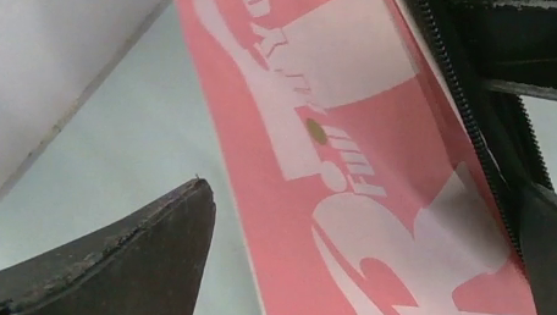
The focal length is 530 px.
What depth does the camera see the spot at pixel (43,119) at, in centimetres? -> Roughly 65.5 cm.
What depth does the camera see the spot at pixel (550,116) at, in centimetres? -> Roughly 43.1 cm.
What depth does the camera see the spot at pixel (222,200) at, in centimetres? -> Roughly 53.7 cm.
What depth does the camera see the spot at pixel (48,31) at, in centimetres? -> Roughly 59.7 cm.
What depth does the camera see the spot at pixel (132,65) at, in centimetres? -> Roughly 63.2 cm.
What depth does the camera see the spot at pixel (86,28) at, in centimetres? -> Roughly 62.4 cm.
